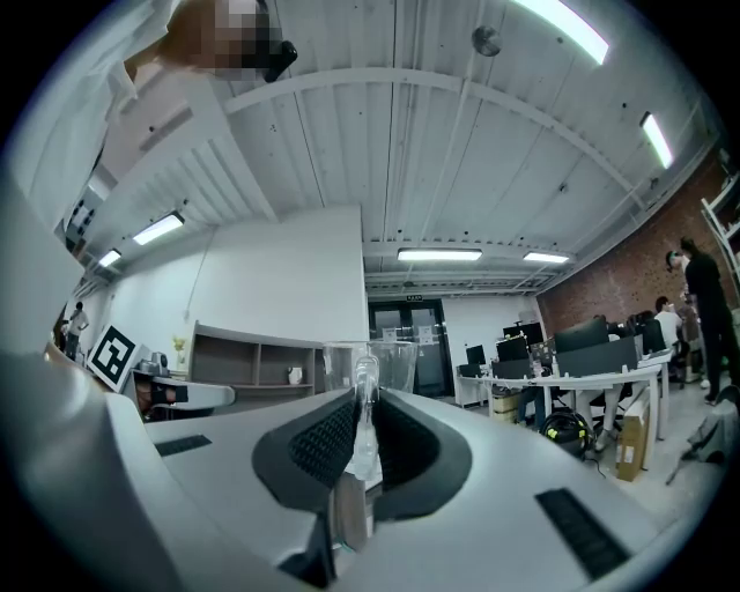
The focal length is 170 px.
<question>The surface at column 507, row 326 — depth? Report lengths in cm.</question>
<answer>383.2 centimetres</answer>
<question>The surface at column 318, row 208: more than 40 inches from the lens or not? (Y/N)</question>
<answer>Y</answer>
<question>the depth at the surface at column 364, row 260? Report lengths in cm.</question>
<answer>297.2 centimetres</answer>
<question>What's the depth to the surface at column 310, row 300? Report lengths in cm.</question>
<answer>144.4 centimetres</answer>
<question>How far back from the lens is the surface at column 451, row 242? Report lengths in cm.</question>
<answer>255.6 centimetres</answer>
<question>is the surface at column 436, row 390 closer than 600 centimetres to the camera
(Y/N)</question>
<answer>Y</answer>
